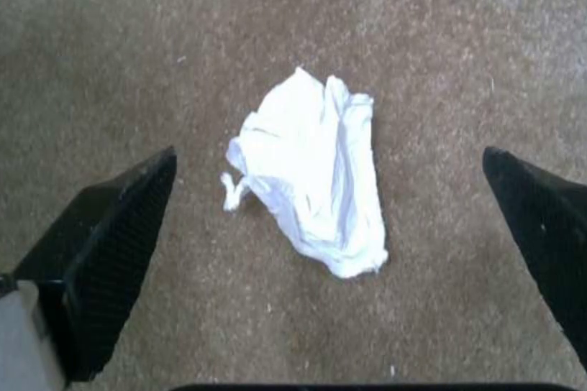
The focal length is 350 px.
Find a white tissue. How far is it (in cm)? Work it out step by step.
Pixel: (301, 151)
Endpoints: (244, 121), (378, 201)
Span in pixels = sqrt((378 - 244)^2 + (201 - 121)^2) = 156 px
Actual span: about 8.6 cm
Distance from the camera = focal length * actual span / span in pixels = 350 * 8.6 / 156 = 19.3 cm
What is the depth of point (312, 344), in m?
0.195
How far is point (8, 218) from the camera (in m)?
0.212
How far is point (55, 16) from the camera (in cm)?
24.3
